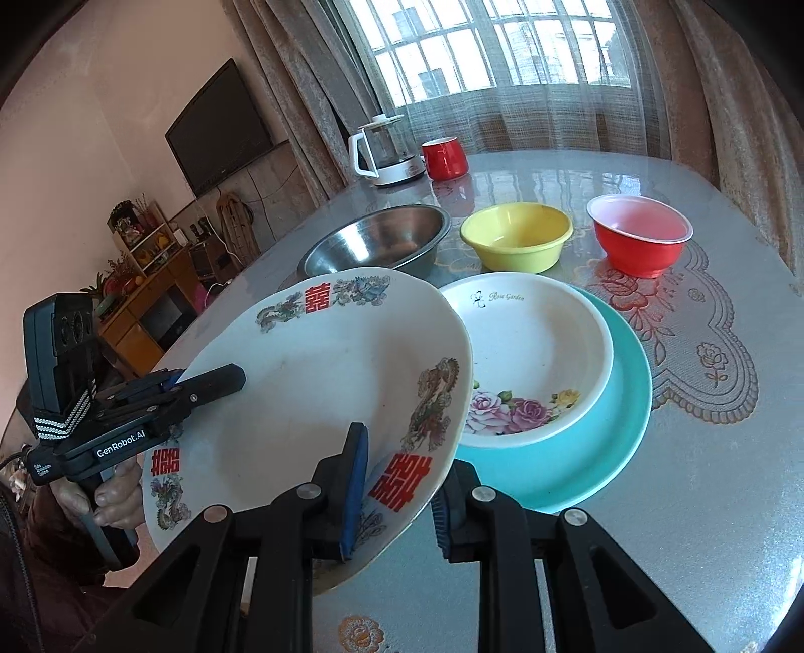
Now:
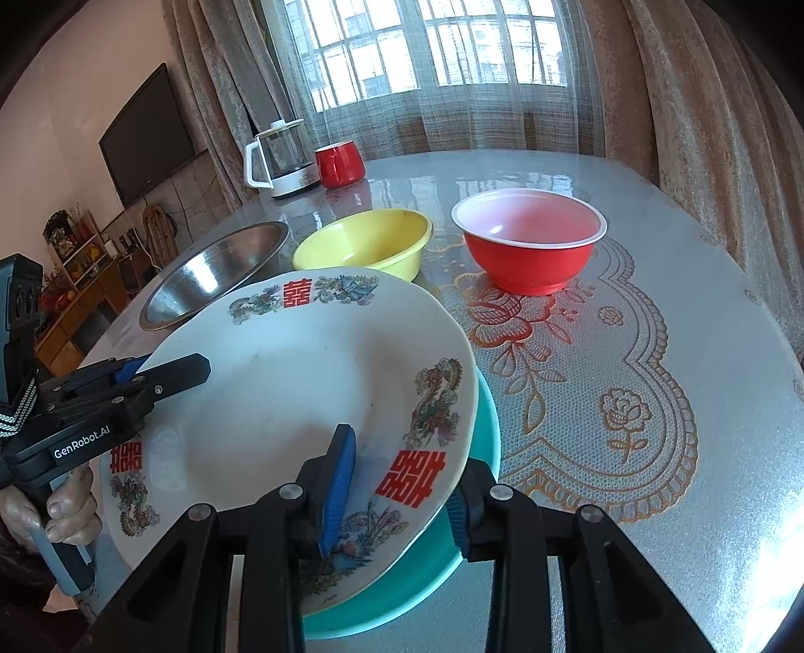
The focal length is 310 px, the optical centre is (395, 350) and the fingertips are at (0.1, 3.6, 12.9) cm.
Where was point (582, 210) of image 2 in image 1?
[673, 215]
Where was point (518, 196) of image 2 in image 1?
[625, 199]
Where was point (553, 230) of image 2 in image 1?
[651, 229]
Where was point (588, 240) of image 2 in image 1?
[681, 239]
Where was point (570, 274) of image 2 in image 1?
[669, 263]
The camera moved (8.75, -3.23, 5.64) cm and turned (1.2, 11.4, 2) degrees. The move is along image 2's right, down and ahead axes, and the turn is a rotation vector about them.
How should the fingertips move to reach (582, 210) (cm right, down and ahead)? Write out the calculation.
In image 1: (673, 215)
Lens distortion: too large to triangulate
Depth ≈ 19.1 cm
Right of the camera ≈ 14.6 cm
Down from the camera ≈ -11.0 cm
Offset = (right, down, depth) - fingertips = (14.6, -11.0, 19.1) - (0.1, 3.6, 12.9) = (14.5, -14.6, 6.2) cm
Between the fingers? no
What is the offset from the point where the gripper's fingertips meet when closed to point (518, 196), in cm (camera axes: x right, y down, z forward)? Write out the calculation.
In image 1: (625, 199)
Lens distortion: too large to triangulate
Depth ≈ 22.7 cm
Right of the camera ≈ 10.6 cm
Down from the camera ≈ -13.3 cm
Offset = (right, down, depth) - fingertips = (10.6, -13.3, 22.7) - (0.1, 3.6, 12.9) = (10.5, -16.9, 9.8) cm
Between the fingers? no
